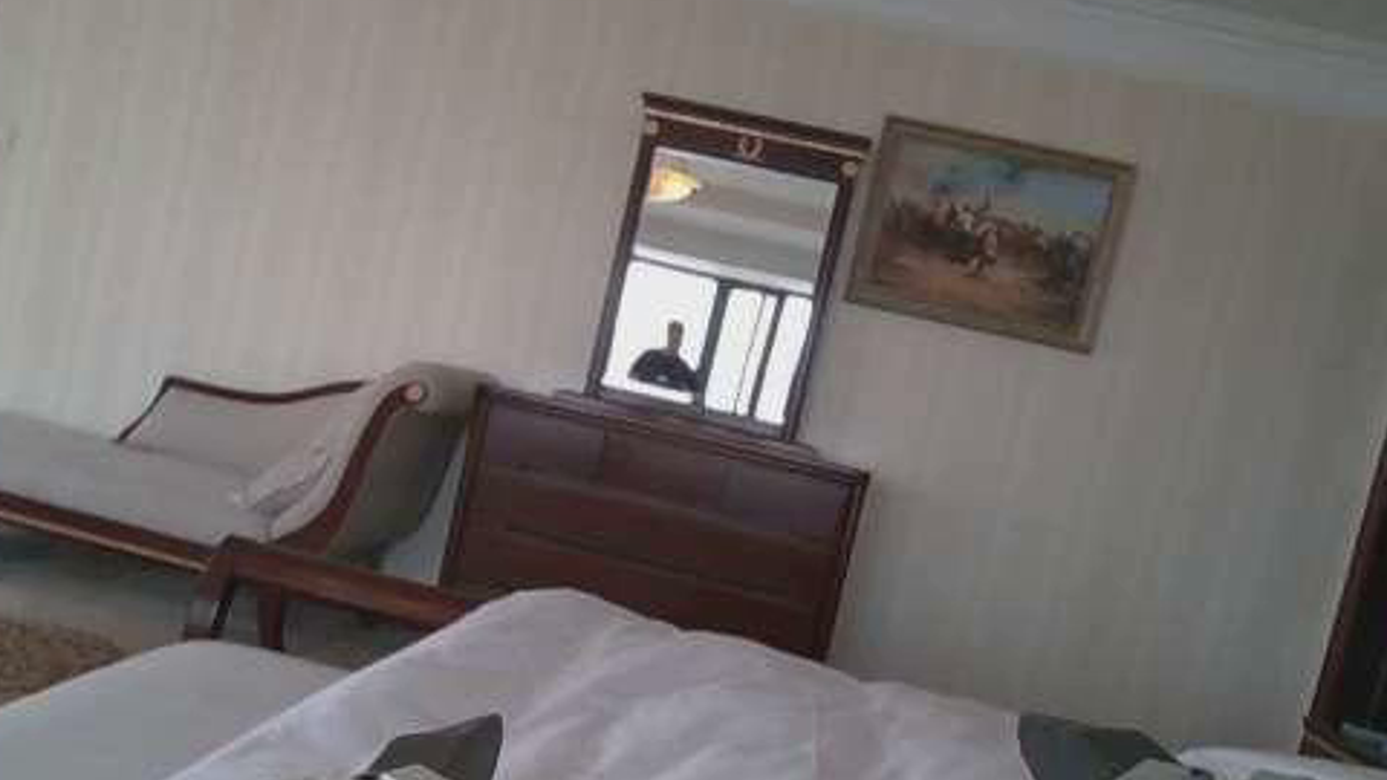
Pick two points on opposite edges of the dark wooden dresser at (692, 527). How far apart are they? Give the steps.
Real size: about 112.6 cm
Opposite edges: (463, 482), (849, 558)
Size in the image = sqrt((849 - 463)^2 + (558 - 482)^2) = 393 px
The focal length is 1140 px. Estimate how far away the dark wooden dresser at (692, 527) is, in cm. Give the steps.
Distance from the camera = focal length * real size / size in the image = 1140 * 112.6 / 393 = 326.6 cm
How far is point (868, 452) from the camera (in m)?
3.671
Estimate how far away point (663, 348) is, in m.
3.682
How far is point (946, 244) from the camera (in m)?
3.610
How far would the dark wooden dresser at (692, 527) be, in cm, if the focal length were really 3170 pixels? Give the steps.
Distance from the camera = focal length * real size / size in the image = 3170 * 112.6 / 393 = 908.2 cm
